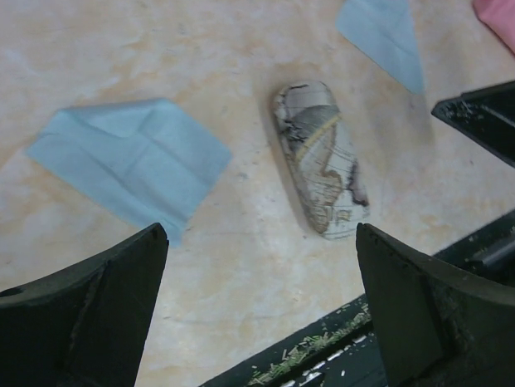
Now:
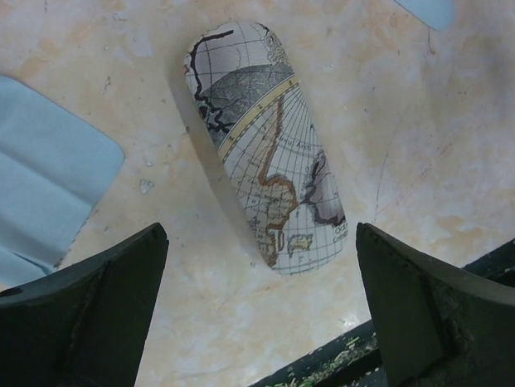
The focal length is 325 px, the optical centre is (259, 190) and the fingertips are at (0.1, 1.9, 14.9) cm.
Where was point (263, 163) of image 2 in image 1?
[324, 162]
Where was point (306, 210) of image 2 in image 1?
[348, 194]
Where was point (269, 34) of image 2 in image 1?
[327, 88]
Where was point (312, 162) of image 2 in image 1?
[351, 164]
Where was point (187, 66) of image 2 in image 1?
[279, 103]
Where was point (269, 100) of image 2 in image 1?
[328, 125]
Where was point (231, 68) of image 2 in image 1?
[307, 105]
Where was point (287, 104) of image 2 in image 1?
[338, 128]
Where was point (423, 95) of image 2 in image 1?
[407, 132]
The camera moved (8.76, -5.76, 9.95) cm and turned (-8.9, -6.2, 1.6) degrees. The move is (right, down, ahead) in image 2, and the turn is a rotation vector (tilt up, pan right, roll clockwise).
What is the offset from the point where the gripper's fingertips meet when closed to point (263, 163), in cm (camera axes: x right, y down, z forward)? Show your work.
Same point in image 1: (324, 162)
Lens distortion: small
Corrected for the turn = (324, 162) rotated by (8.9, 6.2, -1.6) degrees = (362, 106)
Parallax in x = 362 - 263 = 99 px
Pixels from centre = 362 - 259 = 103 px
Depth = (focal length * move right - pixels from centre * move ahead) / parallax = (325 * 8.76 - 103 * 9.95) / 99 = (2847 - 1024.85) / 99 = 1822.15 / 99 = 18.4 cm
Right of the camera = (x - centre x) * depth / focal length = (263 - 259) * 18.4 / 325 = 0.2 cm
Down from the camera = (y - centre y) * depth / focal length = (163 - 190) * 18.4 / 325 = -1.5 cm
From the fingertips = (right, down, depth) - fingertips = (0.2, -1.5, 18.4) - (0.1, 1.9, 14.9) = (0.1, -3.4, 3.5) cm
Would closing now pinch that exact spot? no
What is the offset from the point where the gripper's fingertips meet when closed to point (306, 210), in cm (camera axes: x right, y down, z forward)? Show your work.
Same point in image 1: (348, 194)
Lens distortion: small
Corrected for the turn = (348, 194) rotated by (8.9, 6.2, -1.6) degrees = (388, 139)
Parallax in x = 388 - 306 = 82 px
Pixels from centre = 388 - 259 = 129 px
Depth = (focal length * move right - pixels from centre * move ahead) / parallax = (325 * 8.76 - 129 * 9.95) / 82 = (2847 - 1283.55) / 82 = 1563.45 / 82 = 19.1 cm
Right of the camera = (x - centre x) * depth / focal length = (306 - 259) * 19.1 / 325 = 2.8 cm
Down from the camera = (y - centre y) * depth / focal length = (210 - 190) * 19.1 / 325 = 1.2 cm
From the fingertips = (right, down, depth) - fingertips = (2.8, 1.2, 19.1) - (0.1, 1.9, 14.9) = (2.7, -0.7, 4.2) cm
Would closing now pinch that exact spot? no
